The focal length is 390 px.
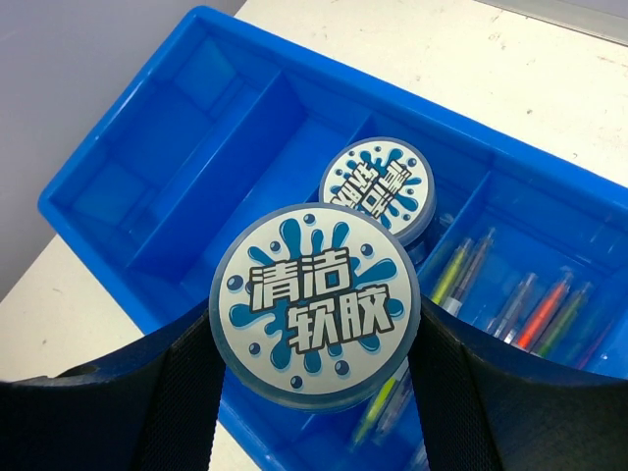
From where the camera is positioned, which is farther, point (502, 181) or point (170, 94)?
point (170, 94)

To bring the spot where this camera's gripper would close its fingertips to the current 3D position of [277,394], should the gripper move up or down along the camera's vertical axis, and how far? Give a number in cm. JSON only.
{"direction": "down", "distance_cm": 2.1}

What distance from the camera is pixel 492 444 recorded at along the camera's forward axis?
6.9 cm

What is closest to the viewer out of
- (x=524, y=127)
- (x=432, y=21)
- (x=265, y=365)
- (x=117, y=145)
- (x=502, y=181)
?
(x=265, y=365)

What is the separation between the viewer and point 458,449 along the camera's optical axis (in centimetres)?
8.6

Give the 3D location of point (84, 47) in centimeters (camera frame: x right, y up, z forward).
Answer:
(-22.4, 18.3, 36.1)

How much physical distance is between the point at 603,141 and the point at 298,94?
0.215 meters

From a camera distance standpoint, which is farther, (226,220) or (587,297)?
(226,220)

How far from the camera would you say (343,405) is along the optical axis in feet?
0.328

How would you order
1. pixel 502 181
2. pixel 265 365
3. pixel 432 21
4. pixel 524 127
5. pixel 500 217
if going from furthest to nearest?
pixel 432 21 > pixel 524 127 > pixel 500 217 > pixel 502 181 > pixel 265 365

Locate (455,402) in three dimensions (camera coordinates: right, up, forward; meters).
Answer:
(0.031, -0.037, 0.088)

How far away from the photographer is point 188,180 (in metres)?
0.347

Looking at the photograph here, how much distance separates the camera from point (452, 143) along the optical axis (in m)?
0.206

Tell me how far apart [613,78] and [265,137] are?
9.87 inches

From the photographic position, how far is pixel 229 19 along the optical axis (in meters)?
0.276

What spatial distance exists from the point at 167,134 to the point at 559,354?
325mm

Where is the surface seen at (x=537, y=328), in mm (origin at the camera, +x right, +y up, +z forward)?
(124, -50, 220)

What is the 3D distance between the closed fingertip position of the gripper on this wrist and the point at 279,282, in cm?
4.2

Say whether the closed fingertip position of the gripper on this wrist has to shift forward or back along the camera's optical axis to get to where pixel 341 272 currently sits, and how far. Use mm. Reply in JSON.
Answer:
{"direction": "back", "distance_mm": 39}

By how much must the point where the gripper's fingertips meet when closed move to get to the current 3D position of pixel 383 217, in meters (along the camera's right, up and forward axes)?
(0.034, 0.031, 0.055)

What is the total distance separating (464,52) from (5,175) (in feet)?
1.423

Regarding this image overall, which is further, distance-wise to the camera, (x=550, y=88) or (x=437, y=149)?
(x=550, y=88)

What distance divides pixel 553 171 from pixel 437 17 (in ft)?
0.715

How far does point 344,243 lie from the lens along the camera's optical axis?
0.114 m

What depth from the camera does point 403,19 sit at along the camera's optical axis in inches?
13.19

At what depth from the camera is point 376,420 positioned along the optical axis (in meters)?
0.235

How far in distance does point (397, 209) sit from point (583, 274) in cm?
11.8
